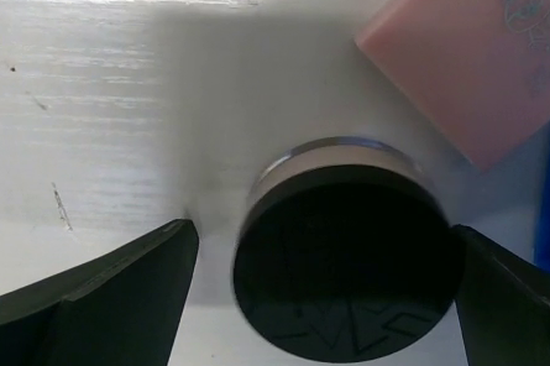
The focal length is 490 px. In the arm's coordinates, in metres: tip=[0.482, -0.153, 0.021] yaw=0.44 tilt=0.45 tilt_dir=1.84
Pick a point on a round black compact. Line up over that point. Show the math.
Round black compact: pixel (345, 273)
Going straight down, the gripper lands at: (318, 233)
Offset right in the image: about 0.007 m
Offset up in the image: about -0.001 m
Image right, in the arm's axes = (cos(yaw), sin(yaw)) = (cos(0.44), sin(0.44)) = (0.905, 0.426)
Image up, in the arm's axes = (-sin(yaw), cos(yaw)) = (-0.426, 0.905)
Move = offset right * image right + offset up * image up = 0.007 * (0.905, 0.426) + (-0.001) * (-0.426, 0.905) = (0.007, 0.002) m
New position = tip + move = (0.482, -0.153) + (0.007, 0.002) = (0.489, -0.151) m
Length of the move = sqrt(0.007^2 + 0.002^2) = 0.007 m
Already lined up (within 0.02 m)? 0.007 < 0.02, so yes
